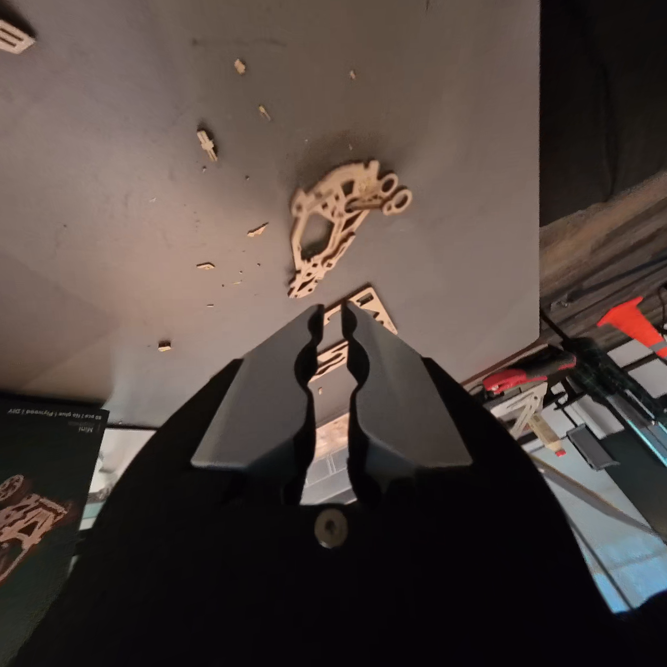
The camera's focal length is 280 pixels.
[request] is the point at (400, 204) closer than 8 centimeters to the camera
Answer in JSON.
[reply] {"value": false}
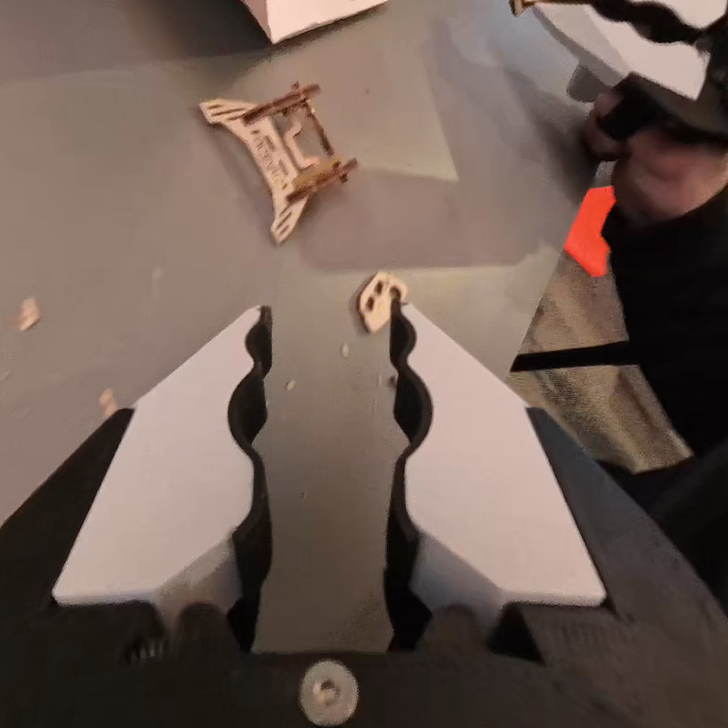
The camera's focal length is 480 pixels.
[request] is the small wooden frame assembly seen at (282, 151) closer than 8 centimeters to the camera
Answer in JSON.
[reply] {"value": false}
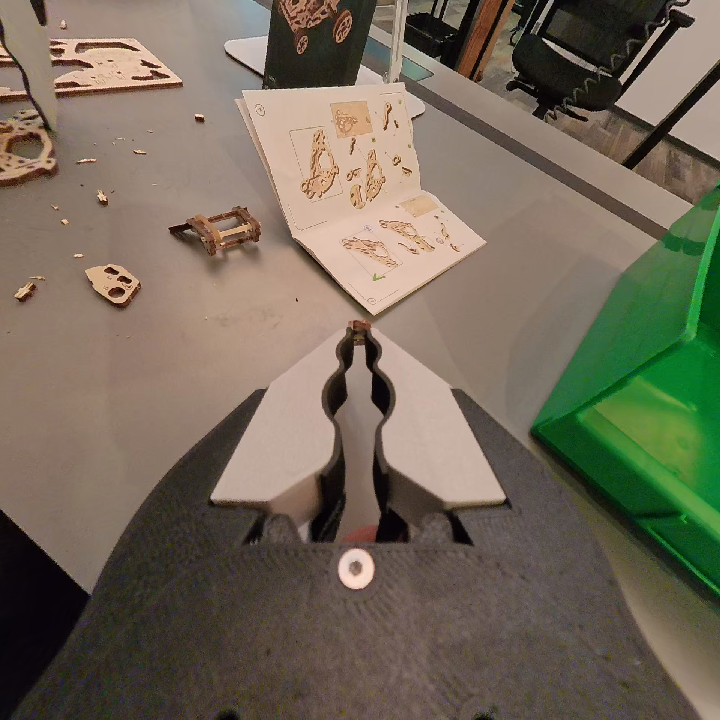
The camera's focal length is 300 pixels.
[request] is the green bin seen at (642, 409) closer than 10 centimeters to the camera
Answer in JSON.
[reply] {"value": false}
